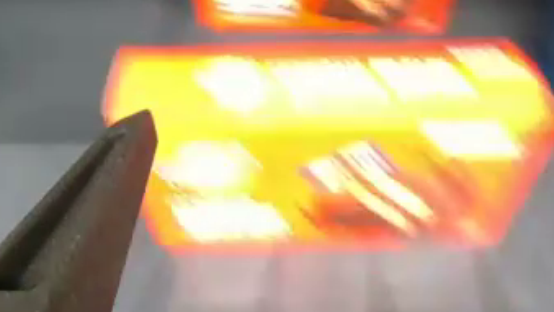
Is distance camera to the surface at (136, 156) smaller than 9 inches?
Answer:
Yes
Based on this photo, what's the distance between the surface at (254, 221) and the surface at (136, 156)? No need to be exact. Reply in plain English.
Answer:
I get 7 inches.
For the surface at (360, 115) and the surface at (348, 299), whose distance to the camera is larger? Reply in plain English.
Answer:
It would be the surface at (348, 299).
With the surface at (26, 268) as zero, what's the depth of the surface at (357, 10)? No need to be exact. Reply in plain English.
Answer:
My estimate is 15 inches.
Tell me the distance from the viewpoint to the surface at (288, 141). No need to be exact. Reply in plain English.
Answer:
It's about 9 inches away.
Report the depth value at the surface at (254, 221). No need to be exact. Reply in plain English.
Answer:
Close to 11 inches.
